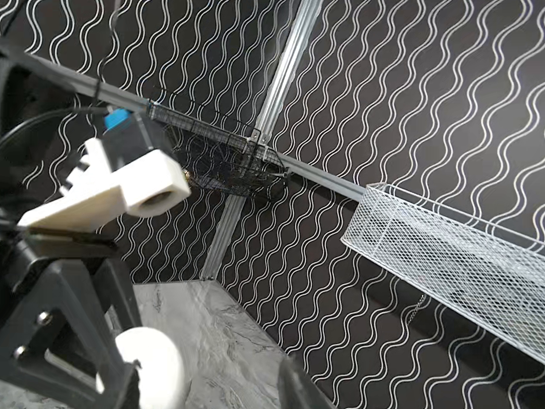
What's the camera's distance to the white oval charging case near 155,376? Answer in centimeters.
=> Roughly 14.1 cm.
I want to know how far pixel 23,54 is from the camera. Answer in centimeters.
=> Roughly 15.9 cm.
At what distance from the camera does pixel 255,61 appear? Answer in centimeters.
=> Roughly 77.9 cm.
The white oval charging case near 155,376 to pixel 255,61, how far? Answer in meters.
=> Roughly 0.766 m.
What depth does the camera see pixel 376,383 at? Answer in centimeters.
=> Roughly 65.8 cm.
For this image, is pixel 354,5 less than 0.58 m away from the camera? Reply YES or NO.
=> NO.
